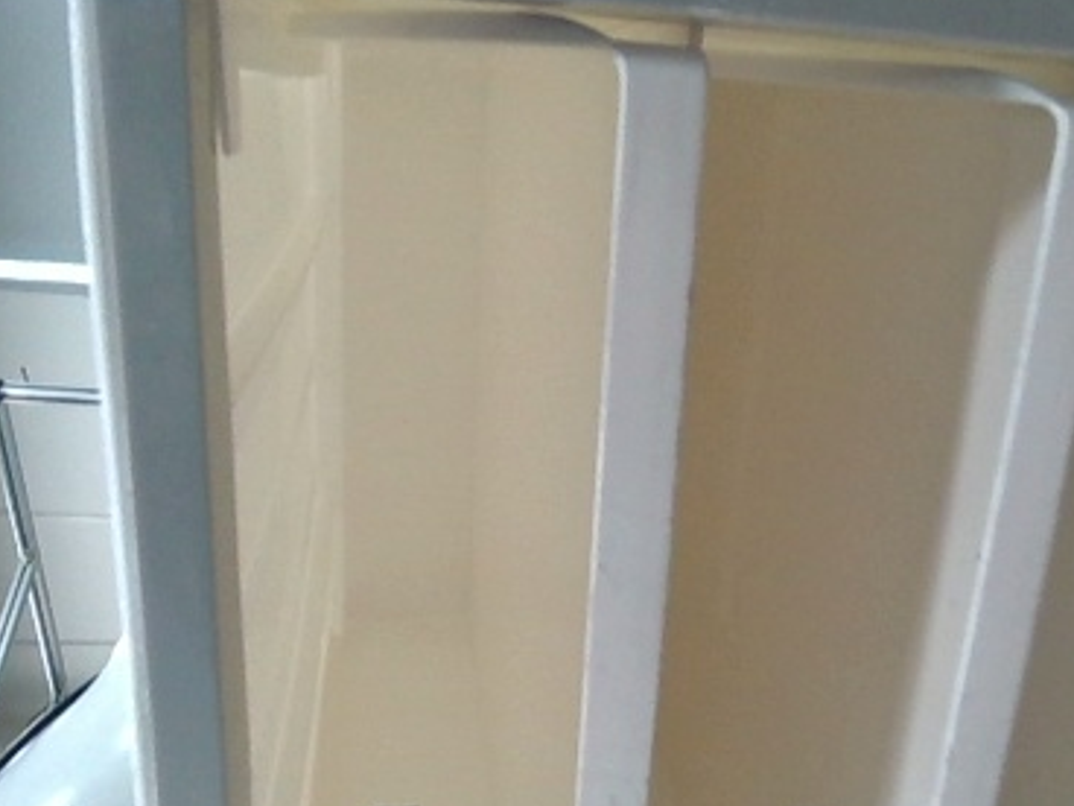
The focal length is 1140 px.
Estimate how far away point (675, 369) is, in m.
0.159
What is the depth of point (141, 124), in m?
0.130
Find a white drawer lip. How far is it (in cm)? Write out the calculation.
Pixel: (637, 503)
Opposite edges: (589, 608), (665, 613)
Size in the image = √((665 − 589)² + (613 − 608)²) = 76 px
Actual size ≈ 1.1 cm
Depth = focal length × actual size ÷ size in the image = 1140 × 1.1 ÷ 76 = 16.5 cm
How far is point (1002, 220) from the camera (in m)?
0.184
